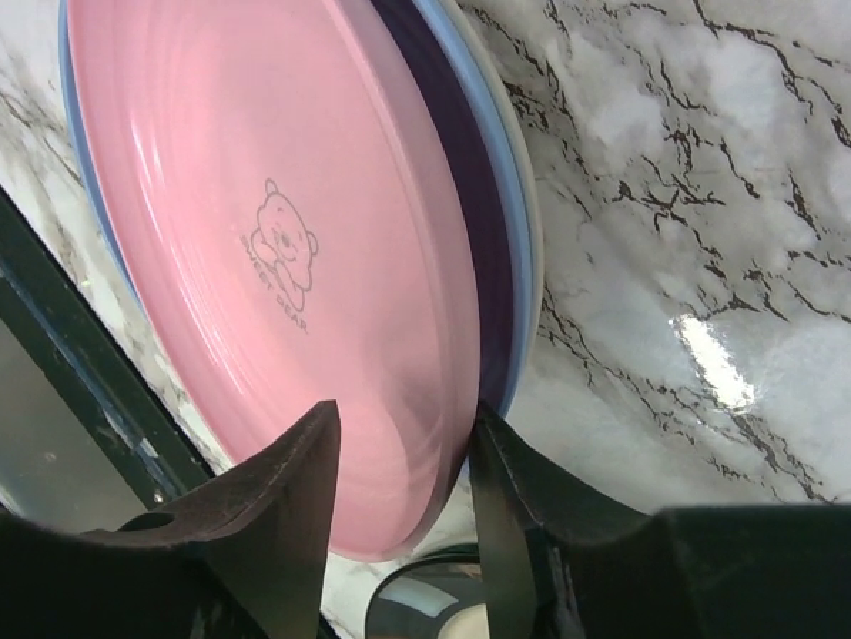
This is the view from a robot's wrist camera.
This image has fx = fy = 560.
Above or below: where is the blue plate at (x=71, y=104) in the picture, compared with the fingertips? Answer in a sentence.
In the picture, the blue plate at (x=71, y=104) is above the fingertips.
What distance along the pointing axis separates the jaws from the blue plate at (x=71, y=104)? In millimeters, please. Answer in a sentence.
Measured along the approach axis, the fingertips are short of the blue plate at (x=71, y=104) by 116 millimeters.
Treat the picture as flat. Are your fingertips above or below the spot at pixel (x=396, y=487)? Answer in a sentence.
The fingertips appear above the spot at pixel (x=396, y=487) in the picture.
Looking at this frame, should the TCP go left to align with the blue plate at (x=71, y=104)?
Yep
